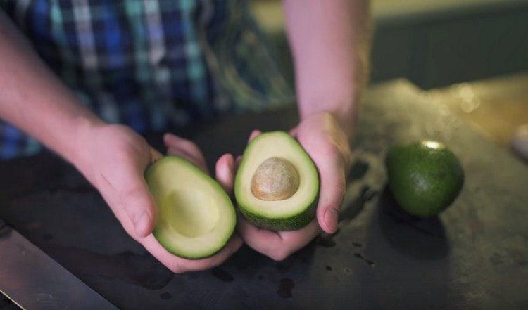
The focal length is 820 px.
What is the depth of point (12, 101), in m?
0.82
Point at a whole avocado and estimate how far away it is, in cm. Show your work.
Pixel: (424, 177)
Endpoints: (392, 146), (451, 202)
Size in pixels = sqrt((451 - 392)^2 + (202 - 146)^2) = 81 px
Actual size ≈ 8.0 cm
Distance = focal length * actual size / size in pixels = 820 * 8.0 / 81 = 81.0 cm
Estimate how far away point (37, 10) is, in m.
0.87
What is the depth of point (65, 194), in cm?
84.7
